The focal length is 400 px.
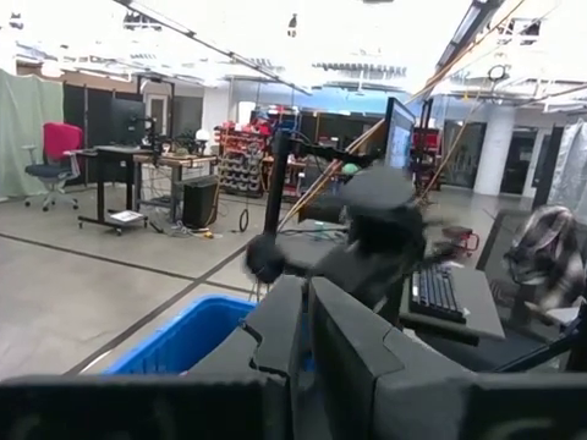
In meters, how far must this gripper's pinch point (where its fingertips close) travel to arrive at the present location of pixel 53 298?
2.898

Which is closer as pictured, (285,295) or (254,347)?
(254,347)

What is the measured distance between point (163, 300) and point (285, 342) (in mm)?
2789

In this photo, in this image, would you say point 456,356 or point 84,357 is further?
point 84,357

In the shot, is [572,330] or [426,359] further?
[572,330]

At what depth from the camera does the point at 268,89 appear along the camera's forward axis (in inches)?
218.95

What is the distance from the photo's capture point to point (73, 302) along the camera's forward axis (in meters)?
2.480

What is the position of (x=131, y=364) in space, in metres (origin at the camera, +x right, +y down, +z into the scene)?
(-0.239, 0.213, 0.564)

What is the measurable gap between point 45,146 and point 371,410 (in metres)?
5.736

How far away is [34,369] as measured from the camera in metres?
1.865

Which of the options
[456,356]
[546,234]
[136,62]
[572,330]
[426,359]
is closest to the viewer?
[426,359]

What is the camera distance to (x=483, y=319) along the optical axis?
3.851 feet

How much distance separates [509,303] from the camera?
6.623 ft

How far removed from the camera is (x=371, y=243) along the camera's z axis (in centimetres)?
36.1

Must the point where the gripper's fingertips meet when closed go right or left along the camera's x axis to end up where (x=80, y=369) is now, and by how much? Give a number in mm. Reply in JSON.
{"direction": "left", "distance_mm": 1079}

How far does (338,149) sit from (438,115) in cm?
450.7

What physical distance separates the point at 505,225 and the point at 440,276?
0.976 metres

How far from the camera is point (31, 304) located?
2395mm

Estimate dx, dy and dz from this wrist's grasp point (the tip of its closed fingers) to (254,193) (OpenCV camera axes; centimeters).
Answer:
(-56.9, -39.7, 558.0)

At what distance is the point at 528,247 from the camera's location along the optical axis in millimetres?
1994

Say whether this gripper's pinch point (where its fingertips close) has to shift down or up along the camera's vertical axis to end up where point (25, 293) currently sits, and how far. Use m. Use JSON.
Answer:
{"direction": "down", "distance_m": 0.475}

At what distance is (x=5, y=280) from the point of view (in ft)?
8.678

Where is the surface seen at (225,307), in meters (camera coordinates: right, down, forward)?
(-0.138, 0.176, 0.788)

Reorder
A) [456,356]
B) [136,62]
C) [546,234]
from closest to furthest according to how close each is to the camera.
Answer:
[456,356] < [546,234] < [136,62]

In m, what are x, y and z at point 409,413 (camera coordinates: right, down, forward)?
(0.014, 0.023, 0.048)

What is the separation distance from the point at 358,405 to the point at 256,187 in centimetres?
565.2

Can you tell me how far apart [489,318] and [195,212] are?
3.777 metres
